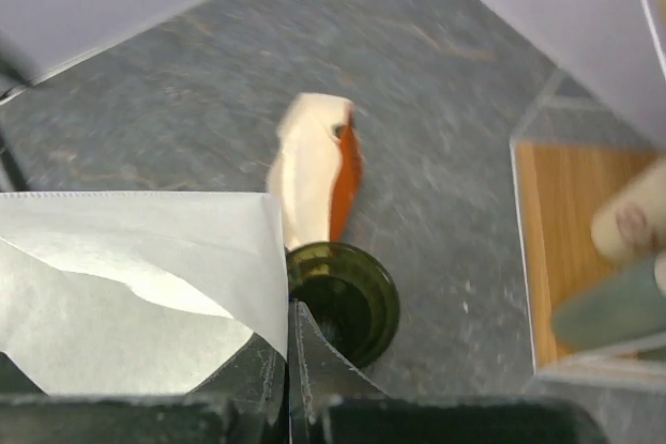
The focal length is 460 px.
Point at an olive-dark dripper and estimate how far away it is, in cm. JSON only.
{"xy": [341, 282], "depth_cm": 38.9}
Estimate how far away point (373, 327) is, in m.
0.363
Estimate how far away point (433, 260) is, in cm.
54.1
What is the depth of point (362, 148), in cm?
60.4
